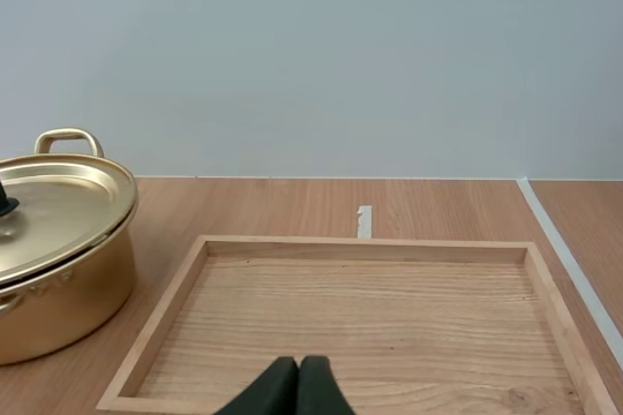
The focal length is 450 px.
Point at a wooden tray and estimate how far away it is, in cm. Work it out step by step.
Location: (452, 342)
Edges: (139, 335), (587, 352)
Apparent span = sqrt((587 - 139)^2 + (352 - 335)^2) = 448 px
Actual span: about 26.1 cm
Depth = focal length * actual span / apparent span = 450 * 26.1 / 448 = 26.2 cm
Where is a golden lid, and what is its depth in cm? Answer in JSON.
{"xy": [75, 197], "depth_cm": 30.7}
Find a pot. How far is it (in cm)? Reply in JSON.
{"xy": [57, 266], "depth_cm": 24.9}
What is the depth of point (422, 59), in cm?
40.6
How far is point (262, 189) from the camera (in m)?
0.465
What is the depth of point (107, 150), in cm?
47.5
